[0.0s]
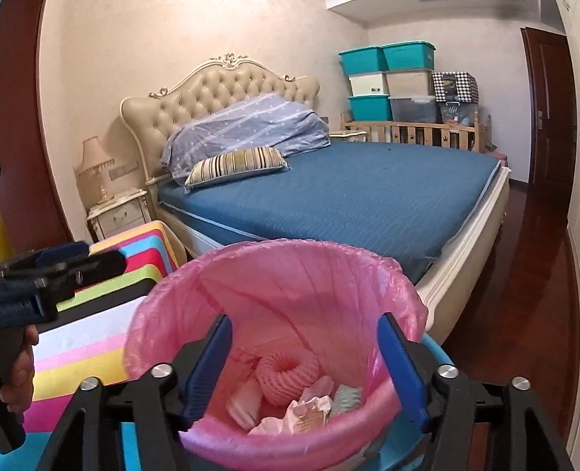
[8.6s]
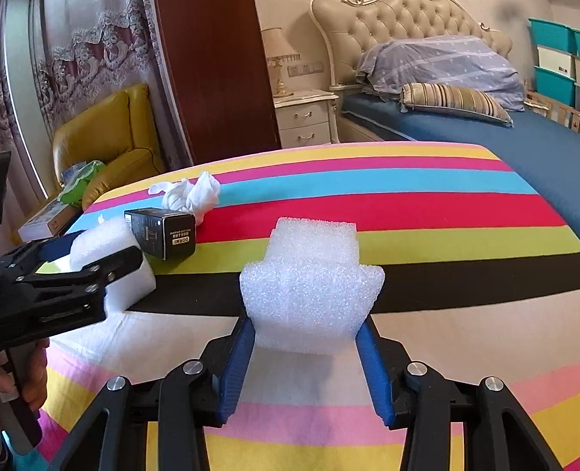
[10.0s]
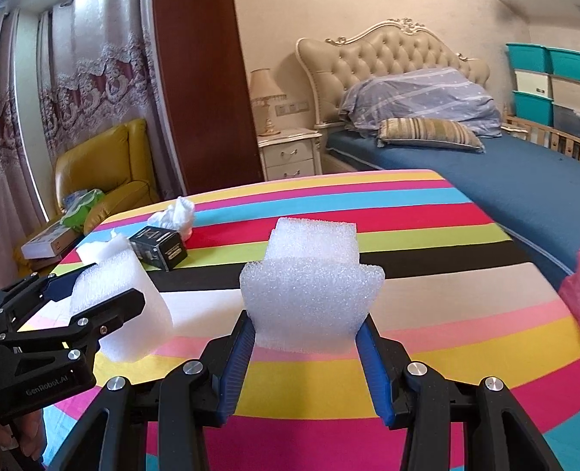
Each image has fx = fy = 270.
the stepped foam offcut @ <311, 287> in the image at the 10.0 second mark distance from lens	9.7 cm.
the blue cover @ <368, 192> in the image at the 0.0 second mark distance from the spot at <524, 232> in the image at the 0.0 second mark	179.3 cm.
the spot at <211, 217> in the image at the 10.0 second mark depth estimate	42.6 cm.
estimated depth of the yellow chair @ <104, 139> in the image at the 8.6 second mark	126.9 cm.
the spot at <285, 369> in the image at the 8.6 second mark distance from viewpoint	13.9 cm.
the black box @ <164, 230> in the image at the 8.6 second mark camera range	20.4 cm.
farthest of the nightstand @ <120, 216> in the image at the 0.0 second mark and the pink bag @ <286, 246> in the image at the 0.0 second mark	The nightstand.
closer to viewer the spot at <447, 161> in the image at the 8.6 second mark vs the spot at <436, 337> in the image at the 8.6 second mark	The spot at <436, 337> in the image at the 8.6 second mark.
